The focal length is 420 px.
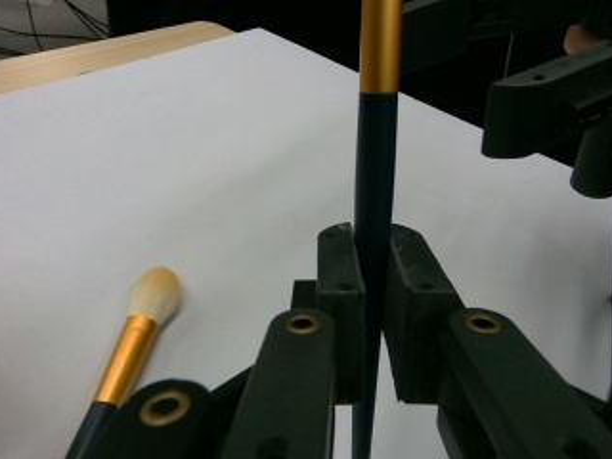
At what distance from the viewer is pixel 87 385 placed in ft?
0.654

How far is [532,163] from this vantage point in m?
0.441

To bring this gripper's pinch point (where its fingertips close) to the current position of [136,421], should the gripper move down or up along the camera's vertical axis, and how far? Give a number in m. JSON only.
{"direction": "down", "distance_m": 0.019}

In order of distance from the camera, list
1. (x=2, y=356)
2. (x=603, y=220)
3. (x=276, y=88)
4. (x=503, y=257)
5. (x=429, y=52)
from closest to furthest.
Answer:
(x=429, y=52)
(x=2, y=356)
(x=503, y=257)
(x=603, y=220)
(x=276, y=88)

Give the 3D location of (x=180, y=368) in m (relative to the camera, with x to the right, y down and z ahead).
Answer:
(-0.063, 0.070, 0.214)

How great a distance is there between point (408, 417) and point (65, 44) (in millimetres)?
1977

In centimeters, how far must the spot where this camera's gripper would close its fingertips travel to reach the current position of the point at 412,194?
26.3

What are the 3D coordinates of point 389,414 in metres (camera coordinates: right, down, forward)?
(0.044, 0.097, 0.215)

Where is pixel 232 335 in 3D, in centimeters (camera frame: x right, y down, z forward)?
(-4.0, 5.9, 23.3)

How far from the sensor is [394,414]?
0.708 ft

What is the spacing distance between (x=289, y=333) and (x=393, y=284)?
0.104 feet

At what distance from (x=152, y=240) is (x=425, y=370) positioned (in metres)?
0.228

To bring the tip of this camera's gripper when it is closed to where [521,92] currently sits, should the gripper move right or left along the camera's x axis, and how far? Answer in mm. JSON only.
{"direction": "right", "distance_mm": 34}

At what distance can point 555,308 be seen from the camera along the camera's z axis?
290 millimetres

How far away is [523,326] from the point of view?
0.274 m

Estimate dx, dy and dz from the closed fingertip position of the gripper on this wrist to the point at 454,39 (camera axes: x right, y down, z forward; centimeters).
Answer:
(3.9, -7.9, 4.3)

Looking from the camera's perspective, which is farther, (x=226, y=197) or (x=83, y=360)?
(x=226, y=197)

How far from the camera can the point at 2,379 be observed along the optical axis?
19.5cm

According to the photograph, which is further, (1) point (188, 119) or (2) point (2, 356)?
(1) point (188, 119)

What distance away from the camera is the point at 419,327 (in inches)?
3.09

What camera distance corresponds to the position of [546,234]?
35.2 centimetres

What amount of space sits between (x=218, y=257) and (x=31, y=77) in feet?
1.012

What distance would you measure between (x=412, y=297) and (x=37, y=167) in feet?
1.020

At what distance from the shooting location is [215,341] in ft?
0.749

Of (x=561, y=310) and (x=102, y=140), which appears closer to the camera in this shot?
(x=561, y=310)

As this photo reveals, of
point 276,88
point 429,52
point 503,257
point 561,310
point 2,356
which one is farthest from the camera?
point 276,88

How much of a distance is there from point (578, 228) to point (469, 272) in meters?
0.148
